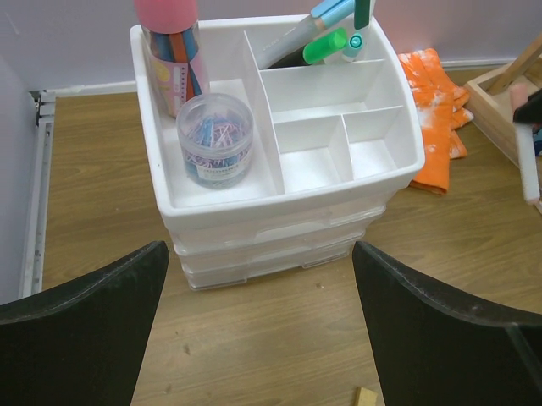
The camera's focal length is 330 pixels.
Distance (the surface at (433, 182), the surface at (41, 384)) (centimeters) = 58
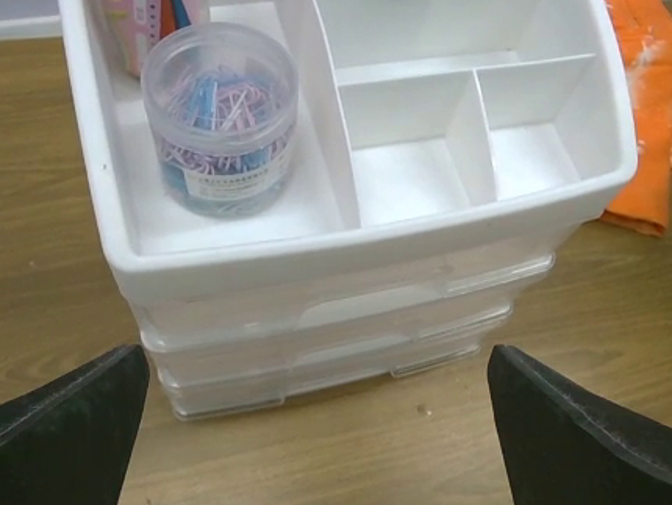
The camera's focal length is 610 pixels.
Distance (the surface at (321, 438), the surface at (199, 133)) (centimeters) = 27
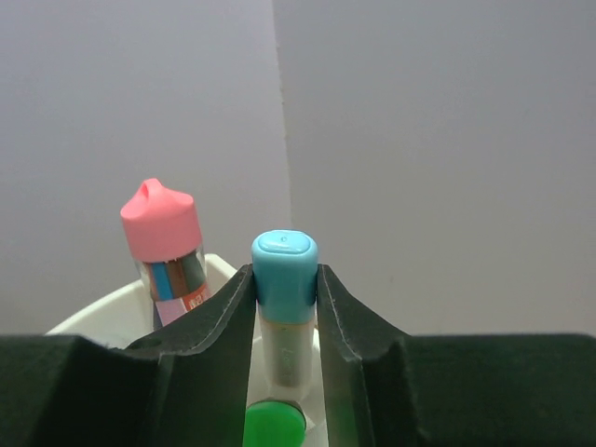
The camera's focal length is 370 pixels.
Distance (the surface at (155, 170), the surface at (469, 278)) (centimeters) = 40
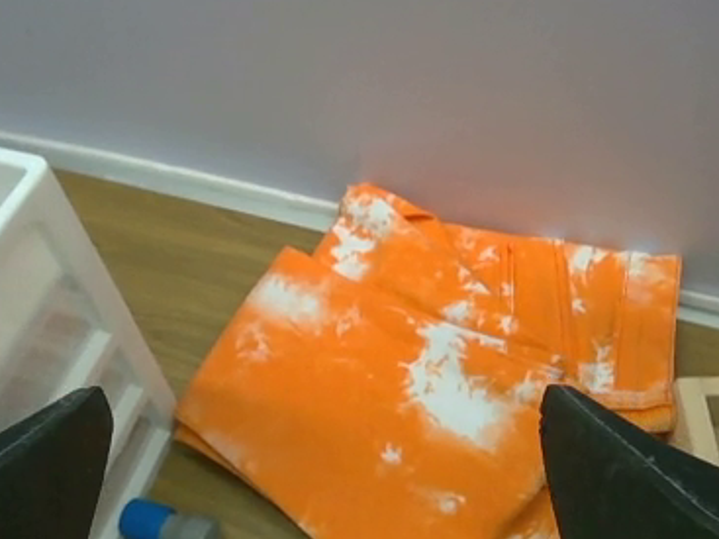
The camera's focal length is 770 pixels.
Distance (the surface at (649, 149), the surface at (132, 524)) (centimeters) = 43
